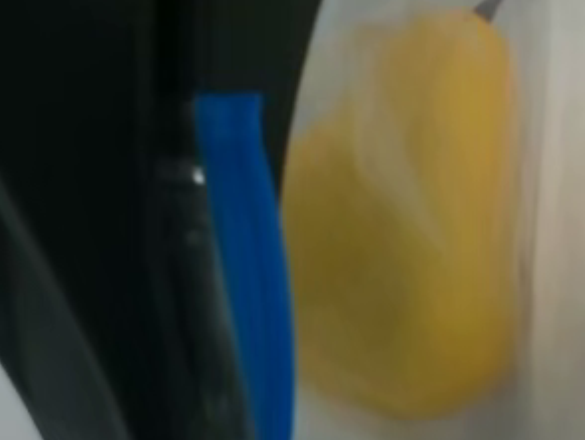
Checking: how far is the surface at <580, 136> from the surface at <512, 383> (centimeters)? 5.9 cm
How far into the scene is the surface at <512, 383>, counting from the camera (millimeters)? 288 mm
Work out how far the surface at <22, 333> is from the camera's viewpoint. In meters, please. 0.132 m
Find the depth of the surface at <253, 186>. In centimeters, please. 11.2 cm
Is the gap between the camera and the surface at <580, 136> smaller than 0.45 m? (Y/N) Y
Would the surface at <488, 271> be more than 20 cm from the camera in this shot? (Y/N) Y
